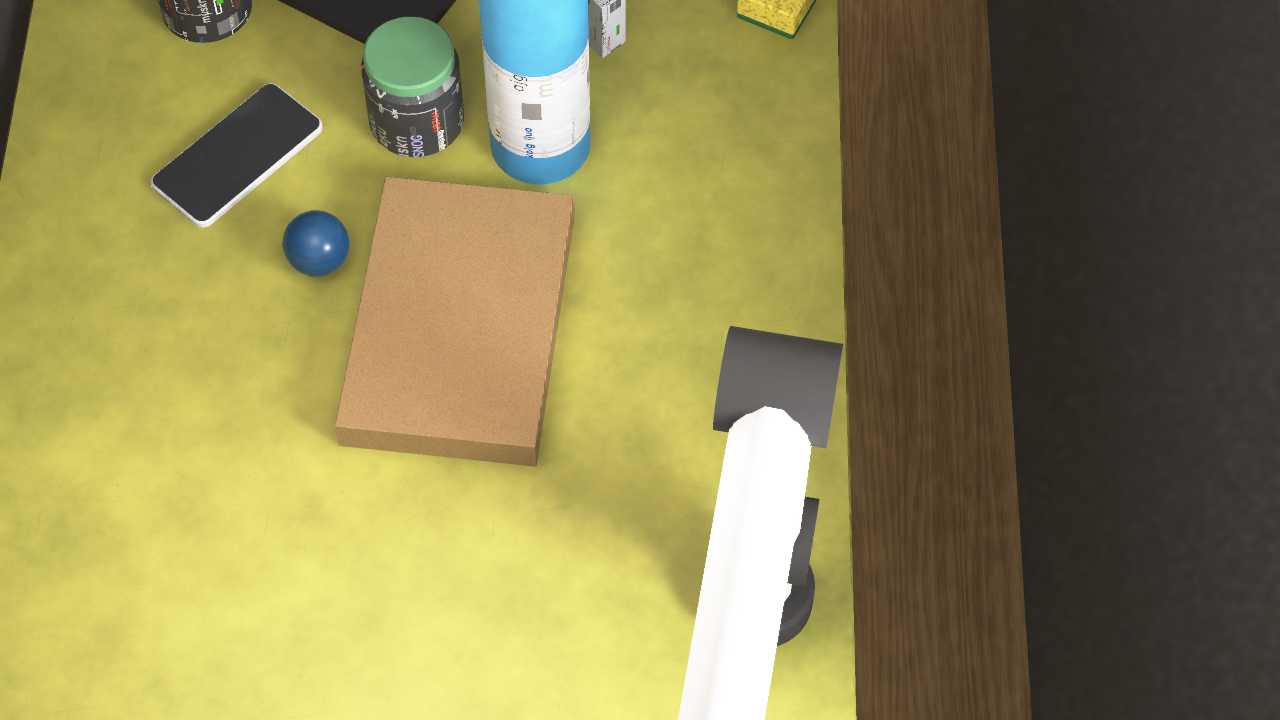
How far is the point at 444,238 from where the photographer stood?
2.044m

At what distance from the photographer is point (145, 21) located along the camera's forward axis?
2200mm

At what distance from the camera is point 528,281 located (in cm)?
202.3

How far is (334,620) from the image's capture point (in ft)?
6.252

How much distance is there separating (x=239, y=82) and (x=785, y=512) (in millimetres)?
896

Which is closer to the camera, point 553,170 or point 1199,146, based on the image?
point 1199,146

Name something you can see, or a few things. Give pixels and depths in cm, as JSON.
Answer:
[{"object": "box", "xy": [457, 322], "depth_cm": 200.3}, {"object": "ball", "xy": [316, 243], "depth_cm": 202.0}]

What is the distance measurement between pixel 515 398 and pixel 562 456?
0.062 metres

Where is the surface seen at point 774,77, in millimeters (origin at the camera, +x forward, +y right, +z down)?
(2174, 120, -253)

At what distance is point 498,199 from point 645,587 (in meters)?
0.369

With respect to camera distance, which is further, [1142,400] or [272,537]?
[1142,400]

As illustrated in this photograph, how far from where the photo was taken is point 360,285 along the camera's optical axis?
6.761 ft

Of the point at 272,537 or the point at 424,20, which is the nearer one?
the point at 272,537

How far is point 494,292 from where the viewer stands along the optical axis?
2018mm

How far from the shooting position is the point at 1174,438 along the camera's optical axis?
1990mm

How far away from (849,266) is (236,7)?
3.431 feet

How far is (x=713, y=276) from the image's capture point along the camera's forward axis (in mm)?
2068

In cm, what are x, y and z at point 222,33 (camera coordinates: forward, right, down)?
(217.7, -37.4, -29.3)
